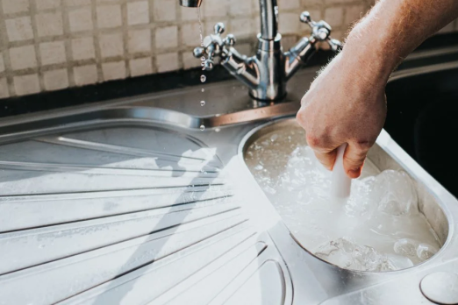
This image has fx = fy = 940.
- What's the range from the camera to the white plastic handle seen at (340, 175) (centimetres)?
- Its depth is about 103.5 centimetres.
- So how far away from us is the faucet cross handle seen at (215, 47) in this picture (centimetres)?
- 113.0 centimetres.
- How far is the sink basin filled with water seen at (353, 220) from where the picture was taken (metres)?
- Close to 1.065 metres.
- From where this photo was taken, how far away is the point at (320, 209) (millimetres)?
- Its depth is about 1077 millimetres.
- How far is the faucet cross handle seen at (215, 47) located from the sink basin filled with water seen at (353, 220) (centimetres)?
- Around 26.8 centimetres.
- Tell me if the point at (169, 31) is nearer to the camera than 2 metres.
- yes
